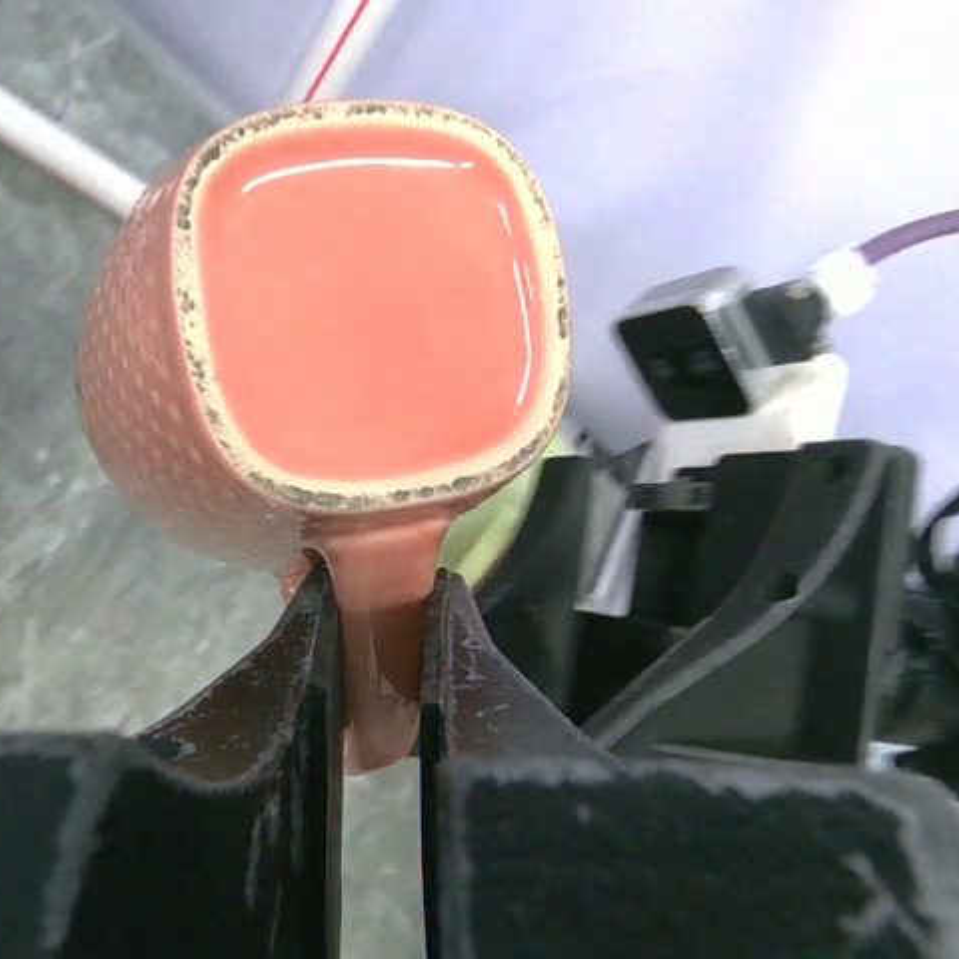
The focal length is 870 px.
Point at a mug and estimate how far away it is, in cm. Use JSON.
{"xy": [324, 370], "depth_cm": 10.3}
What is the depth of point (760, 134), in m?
0.507
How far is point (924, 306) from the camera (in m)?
0.535
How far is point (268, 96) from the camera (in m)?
0.626
